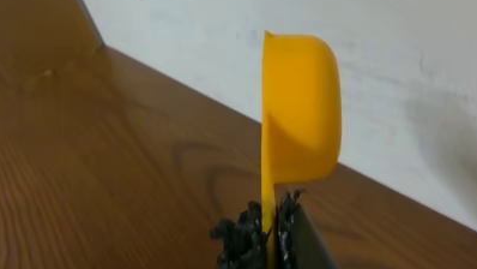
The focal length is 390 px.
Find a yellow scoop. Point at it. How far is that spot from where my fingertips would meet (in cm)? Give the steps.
Where the fingertips would meet: at (260, 243), depth: about 9.5 cm
Yellow scoop: at (314, 109), depth: about 10.0 cm
Forward = object depth - fingertip depth = 10.0 - 9.5 = 0.5 cm
Right of the fingertips: about 1.4 cm
Down from the fingertips: about -3.2 cm
Total distance = sqrt(forward^2 + right^2 + down^2) = sqrt(0.5^2 + 1.4^2 + (-3.2)^2) = 3.5 cm
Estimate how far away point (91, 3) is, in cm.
85.2
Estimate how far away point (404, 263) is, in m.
0.342
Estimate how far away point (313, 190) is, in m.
0.433
